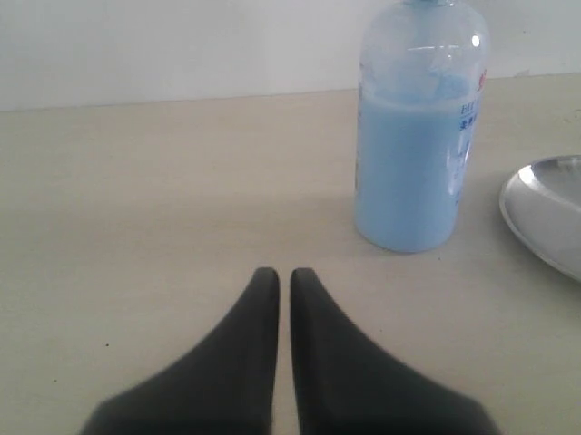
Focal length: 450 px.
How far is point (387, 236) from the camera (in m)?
0.36
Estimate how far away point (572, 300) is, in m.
0.32
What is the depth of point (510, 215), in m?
0.38
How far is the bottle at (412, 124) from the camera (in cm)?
30.6
